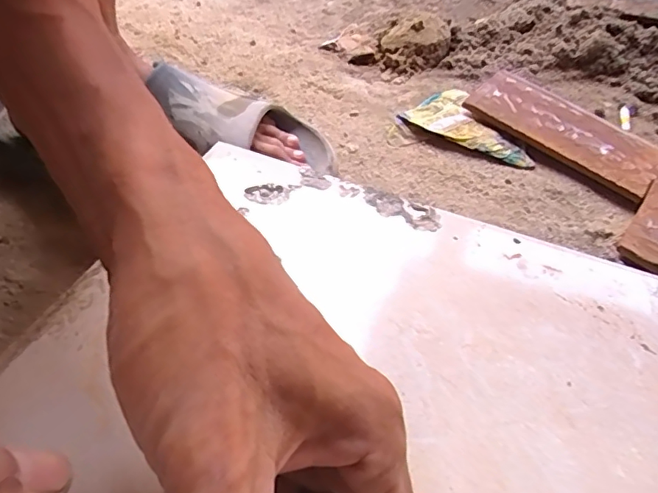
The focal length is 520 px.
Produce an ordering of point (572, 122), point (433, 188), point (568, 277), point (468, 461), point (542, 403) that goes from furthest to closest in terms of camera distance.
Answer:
point (572, 122) → point (433, 188) → point (568, 277) → point (542, 403) → point (468, 461)

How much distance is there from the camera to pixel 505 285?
30.3 centimetres

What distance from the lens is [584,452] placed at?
9.13 inches

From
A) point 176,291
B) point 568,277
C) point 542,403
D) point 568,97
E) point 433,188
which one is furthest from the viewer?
point 568,97

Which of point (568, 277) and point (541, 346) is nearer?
point (541, 346)

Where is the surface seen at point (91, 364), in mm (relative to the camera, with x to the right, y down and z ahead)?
(-115, 57, 253)

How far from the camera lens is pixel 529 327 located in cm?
28.2

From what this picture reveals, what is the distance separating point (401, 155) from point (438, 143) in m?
0.043

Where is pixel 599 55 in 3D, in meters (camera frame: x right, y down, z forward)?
(0.311, -0.220, 0.593)

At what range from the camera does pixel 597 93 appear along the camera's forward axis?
0.585 meters

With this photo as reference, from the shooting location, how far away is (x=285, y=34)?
2.266 ft

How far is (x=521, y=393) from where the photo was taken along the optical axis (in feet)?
0.827

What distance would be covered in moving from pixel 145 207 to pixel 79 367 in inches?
5.59

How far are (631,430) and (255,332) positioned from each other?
0.199 m

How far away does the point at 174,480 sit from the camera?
12.3 centimetres

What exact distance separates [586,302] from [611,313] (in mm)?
13

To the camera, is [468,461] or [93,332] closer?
[468,461]

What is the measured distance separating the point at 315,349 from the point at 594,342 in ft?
0.636

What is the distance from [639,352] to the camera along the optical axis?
0.272 metres

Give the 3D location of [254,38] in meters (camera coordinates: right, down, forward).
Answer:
(-0.093, -0.262, 0.652)

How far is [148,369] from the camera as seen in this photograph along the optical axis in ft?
0.430

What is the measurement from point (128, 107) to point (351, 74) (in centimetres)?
47.2

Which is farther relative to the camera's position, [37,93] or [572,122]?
[572,122]
